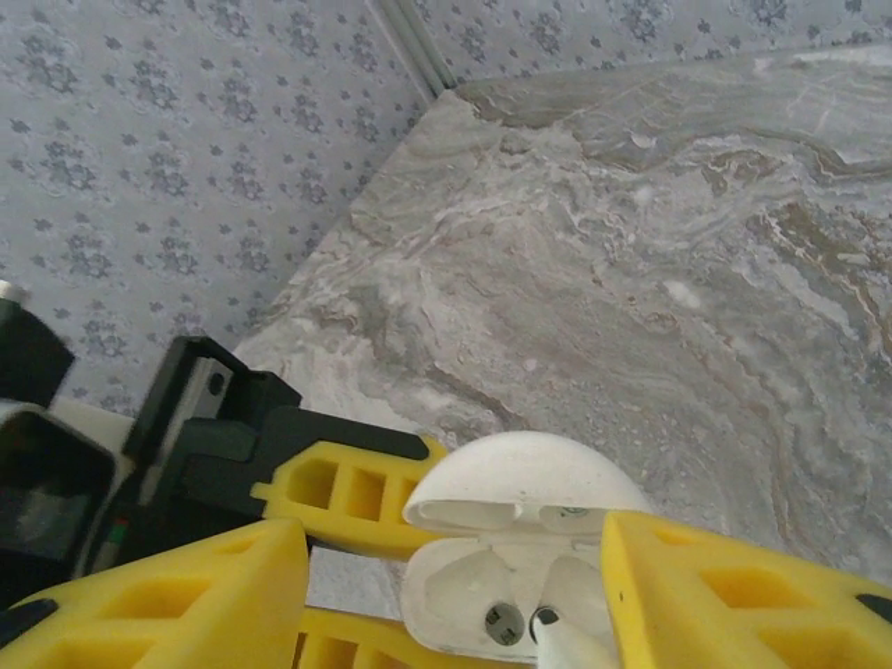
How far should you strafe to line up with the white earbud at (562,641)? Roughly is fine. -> Right by 2 cm
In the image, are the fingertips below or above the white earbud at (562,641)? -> Above
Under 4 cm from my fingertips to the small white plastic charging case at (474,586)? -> Yes
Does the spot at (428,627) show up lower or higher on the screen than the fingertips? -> Lower
